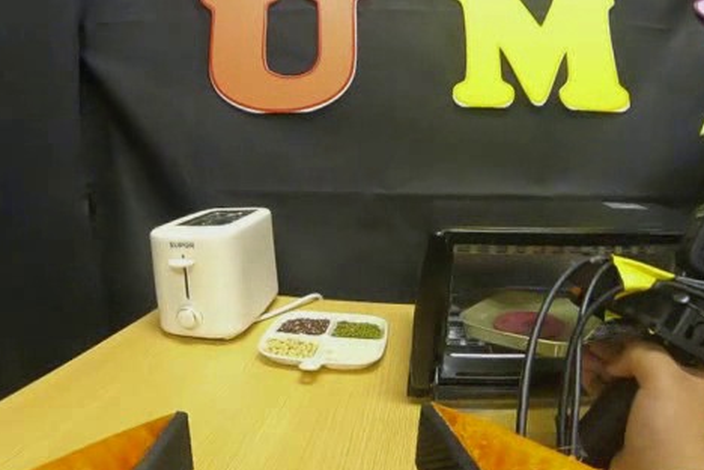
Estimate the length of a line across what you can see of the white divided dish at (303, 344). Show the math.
True size ≈ 15.1 cm
Opposite edges: (257, 341), (385, 341)
Size in the image = 385 − 257 = 128 px
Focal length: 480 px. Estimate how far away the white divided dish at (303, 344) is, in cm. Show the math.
Depth = focal length × true size / size in the image = 480 × 15.1 / 128 = 56.6 cm
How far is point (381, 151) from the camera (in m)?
0.777
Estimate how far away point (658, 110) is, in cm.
65.4
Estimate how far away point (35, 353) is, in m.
0.749
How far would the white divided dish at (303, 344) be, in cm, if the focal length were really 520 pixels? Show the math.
Depth = focal length × true size / size in the image = 520 × 15.1 / 128 = 61.3 cm
